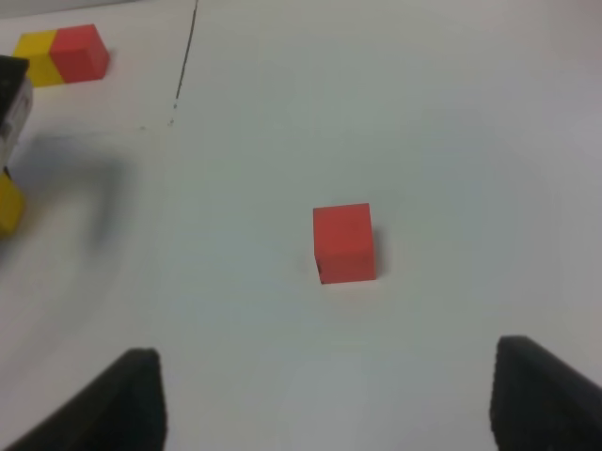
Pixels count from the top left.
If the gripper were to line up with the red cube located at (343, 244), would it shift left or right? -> right
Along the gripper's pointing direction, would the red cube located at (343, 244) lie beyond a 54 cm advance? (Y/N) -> N
